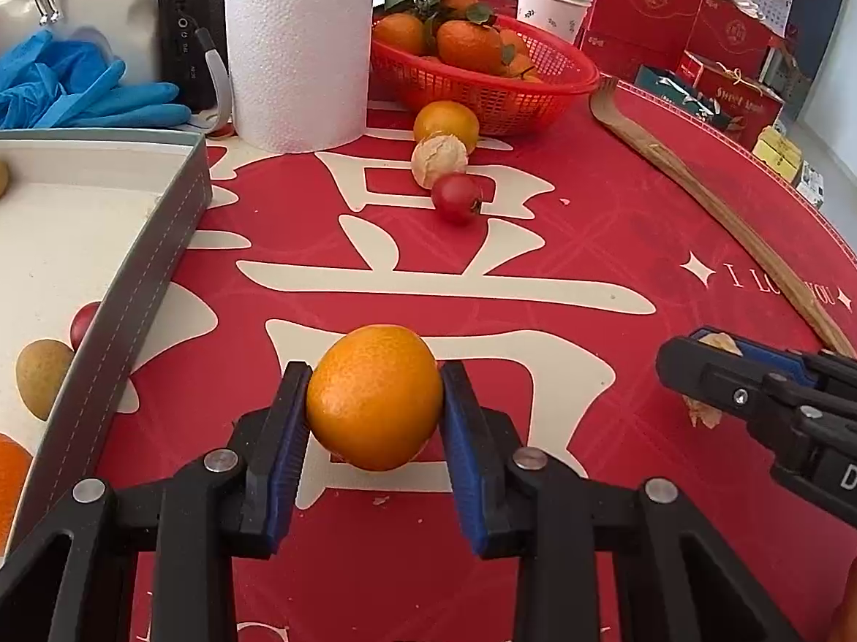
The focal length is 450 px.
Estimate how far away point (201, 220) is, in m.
0.196
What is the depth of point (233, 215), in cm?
20.1
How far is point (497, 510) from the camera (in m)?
0.068
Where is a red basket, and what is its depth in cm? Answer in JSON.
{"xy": [507, 107], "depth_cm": 23.5}
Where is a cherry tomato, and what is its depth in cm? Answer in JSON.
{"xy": [455, 193], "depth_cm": 19.7}
